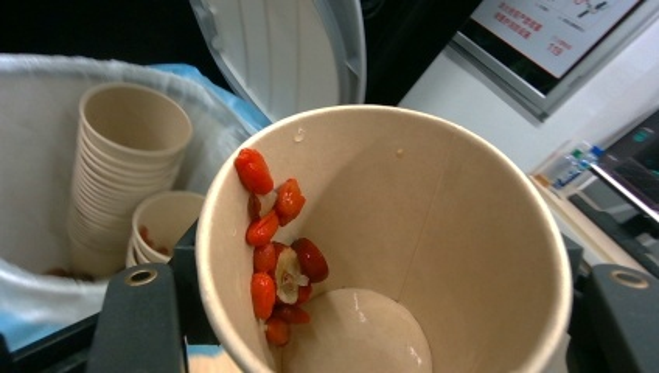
**Which has the larger distance to the camera, the spot at pixel 376,185 or the spot at pixel 645,132?**
The spot at pixel 645,132

**How far away from the viewer does the spot at pixel 299,156 sit?**
102 millimeters

**From where the camera sits, does the spot at pixel 283,112 lie nearer than the spot at pixel 316,135? Yes or no?**
No

